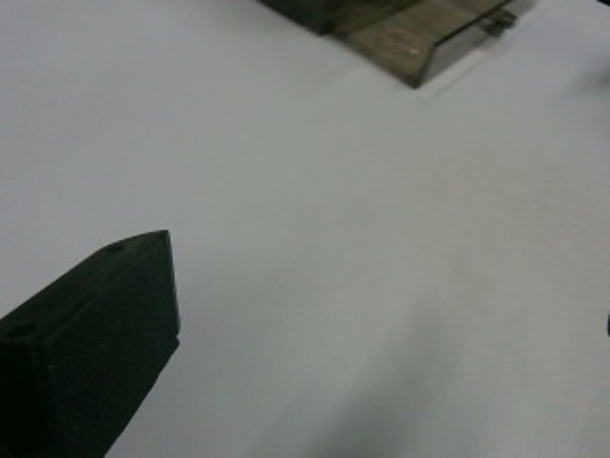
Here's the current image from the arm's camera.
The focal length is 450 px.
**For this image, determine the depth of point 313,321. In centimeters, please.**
16.8 cm

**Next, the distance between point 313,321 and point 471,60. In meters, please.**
0.245 m

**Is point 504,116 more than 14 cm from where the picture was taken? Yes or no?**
yes

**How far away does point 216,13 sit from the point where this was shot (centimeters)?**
30.1 cm

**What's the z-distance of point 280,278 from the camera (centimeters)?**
17.8 cm

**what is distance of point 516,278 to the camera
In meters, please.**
0.192 m

